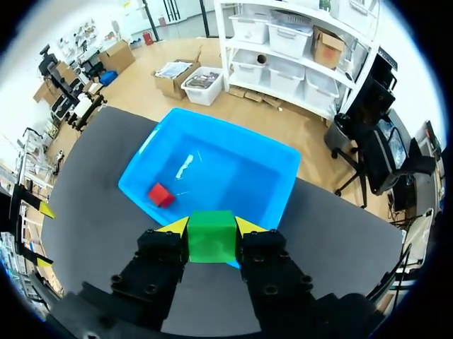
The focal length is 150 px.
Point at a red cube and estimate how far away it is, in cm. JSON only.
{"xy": [160, 195], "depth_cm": 22.1}
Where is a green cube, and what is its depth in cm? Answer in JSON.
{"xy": [210, 236], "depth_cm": 9.4}
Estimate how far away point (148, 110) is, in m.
1.399
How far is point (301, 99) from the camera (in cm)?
104.4
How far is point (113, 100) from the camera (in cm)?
163.6
